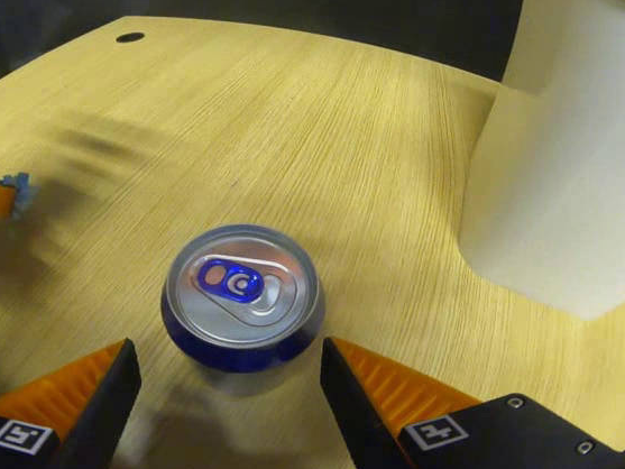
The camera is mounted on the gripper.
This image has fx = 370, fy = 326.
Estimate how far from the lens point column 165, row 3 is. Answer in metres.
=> 0.529 metres
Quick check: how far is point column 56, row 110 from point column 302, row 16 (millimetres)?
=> 450 millimetres
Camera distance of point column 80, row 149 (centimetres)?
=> 30.7 centimetres
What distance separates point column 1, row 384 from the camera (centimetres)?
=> 16.5 centimetres
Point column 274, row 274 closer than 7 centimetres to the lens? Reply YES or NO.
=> NO
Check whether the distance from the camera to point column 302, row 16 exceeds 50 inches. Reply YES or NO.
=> NO
